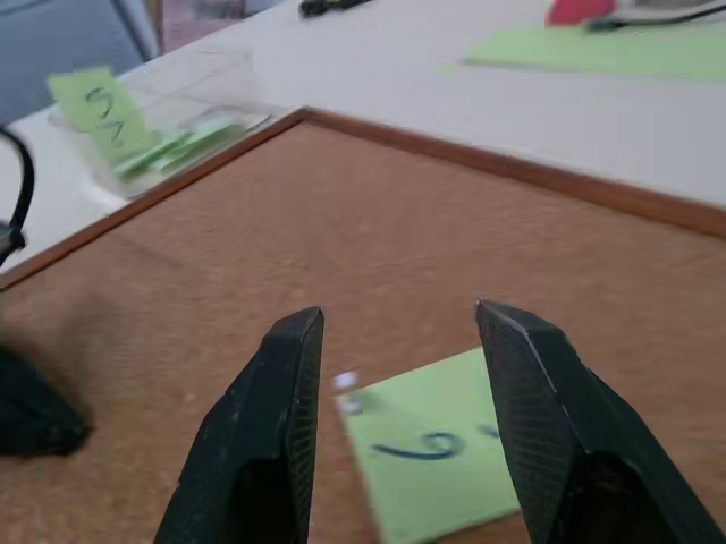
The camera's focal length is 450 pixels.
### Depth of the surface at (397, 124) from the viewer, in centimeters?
32.4 cm

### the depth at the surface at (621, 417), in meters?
0.062 m

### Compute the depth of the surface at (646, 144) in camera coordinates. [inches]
9.4 in

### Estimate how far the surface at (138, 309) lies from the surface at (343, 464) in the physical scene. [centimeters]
13.1 cm

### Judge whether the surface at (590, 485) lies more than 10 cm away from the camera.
No

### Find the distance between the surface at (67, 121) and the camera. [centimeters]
33.9 cm

